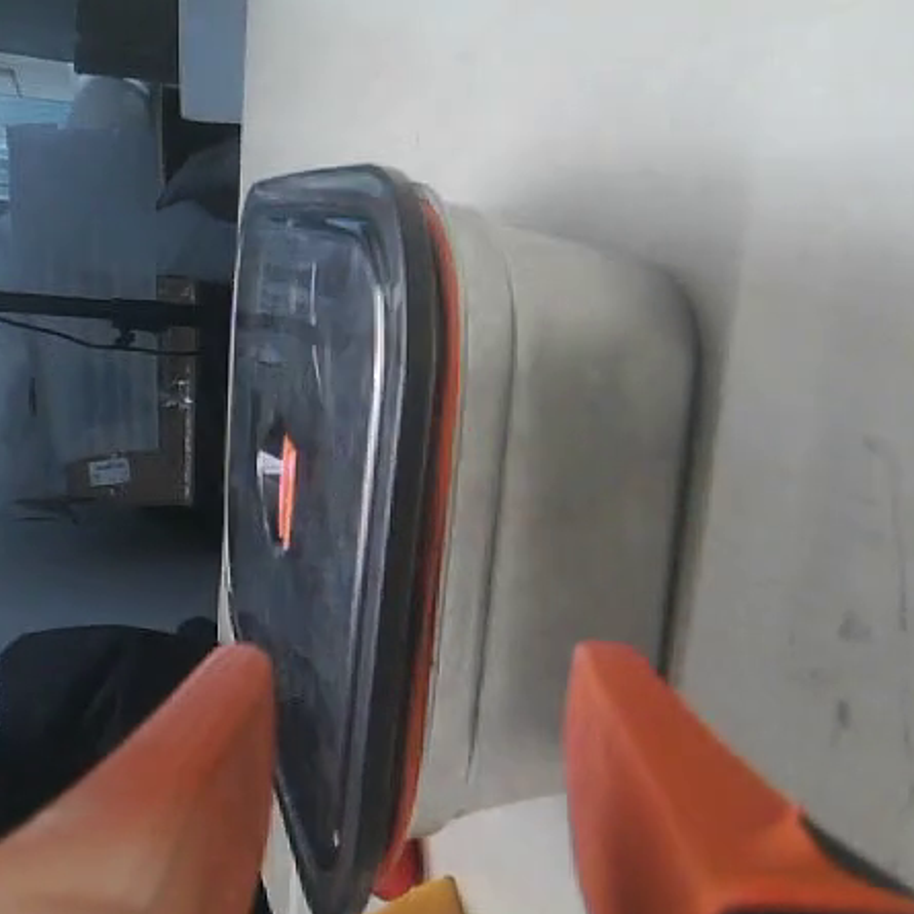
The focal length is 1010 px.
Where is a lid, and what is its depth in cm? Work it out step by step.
Position in the image: (337, 313)
Edges: (306, 899), (344, 169)
Apparent size = √((344 − 306)² + (899 − 169)²) = 731 px
True size ≈ 15.6 cm
Depth = focal length × true size ÷ apparent size = 1010 × 15.6 ÷ 731 = 21.6 cm
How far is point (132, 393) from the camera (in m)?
1.947
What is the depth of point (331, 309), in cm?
21.6
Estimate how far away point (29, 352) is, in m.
1.938
